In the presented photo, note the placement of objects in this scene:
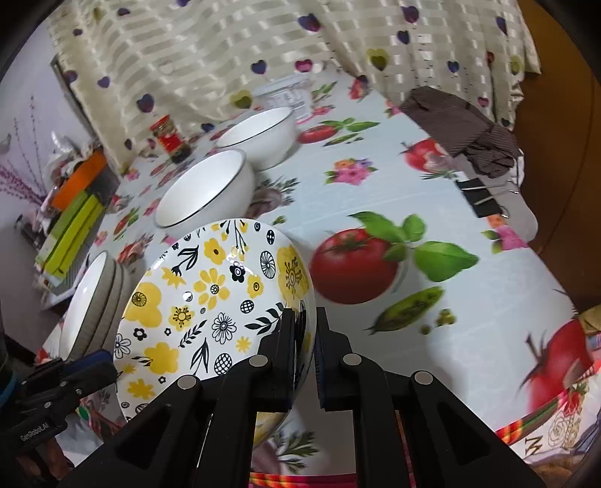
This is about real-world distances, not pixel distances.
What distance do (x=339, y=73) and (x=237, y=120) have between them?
0.323m

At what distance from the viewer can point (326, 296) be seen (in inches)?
6.49

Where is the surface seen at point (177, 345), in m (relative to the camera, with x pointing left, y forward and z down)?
(0.105, 0.168, 0.077)

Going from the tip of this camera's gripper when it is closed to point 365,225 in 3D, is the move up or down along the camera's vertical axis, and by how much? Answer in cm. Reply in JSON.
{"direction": "up", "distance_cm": 6.2}

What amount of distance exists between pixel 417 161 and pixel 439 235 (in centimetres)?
10.7

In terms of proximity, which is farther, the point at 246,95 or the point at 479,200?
the point at 246,95

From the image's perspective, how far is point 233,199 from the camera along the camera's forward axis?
0.642 ft

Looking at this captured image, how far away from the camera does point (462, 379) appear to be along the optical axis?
97 millimetres

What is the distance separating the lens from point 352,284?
0.536 ft

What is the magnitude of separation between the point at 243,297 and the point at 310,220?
9.6cm

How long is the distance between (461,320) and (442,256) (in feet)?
0.167

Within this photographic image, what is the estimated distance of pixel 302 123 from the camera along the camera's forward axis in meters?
0.382

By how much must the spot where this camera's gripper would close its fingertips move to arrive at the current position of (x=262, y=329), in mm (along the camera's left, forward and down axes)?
(27, 26, 16)

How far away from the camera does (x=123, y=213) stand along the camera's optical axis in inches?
19.31

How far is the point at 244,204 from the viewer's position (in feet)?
0.698

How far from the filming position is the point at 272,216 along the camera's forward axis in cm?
24.0

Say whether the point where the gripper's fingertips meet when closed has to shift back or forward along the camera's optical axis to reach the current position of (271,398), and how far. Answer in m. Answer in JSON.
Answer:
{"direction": "back", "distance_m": 0.065}

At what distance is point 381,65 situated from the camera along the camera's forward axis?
454 mm

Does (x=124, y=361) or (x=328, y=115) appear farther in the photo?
(x=328, y=115)

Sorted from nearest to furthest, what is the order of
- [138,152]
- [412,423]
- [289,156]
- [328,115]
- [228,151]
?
[412,423] → [228,151] → [289,156] → [328,115] → [138,152]

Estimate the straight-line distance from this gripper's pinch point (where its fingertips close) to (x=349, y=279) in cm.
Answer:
5.5

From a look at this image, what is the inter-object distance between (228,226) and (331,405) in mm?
148

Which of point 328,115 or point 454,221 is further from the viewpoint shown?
point 328,115

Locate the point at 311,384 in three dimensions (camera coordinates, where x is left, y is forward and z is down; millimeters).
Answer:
(-7, 129, 81)

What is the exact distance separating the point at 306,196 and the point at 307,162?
0.241 ft

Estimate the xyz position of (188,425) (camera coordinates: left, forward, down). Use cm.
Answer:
(3.3, 4.9, 5.0)

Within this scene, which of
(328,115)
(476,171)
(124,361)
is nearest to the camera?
(124,361)
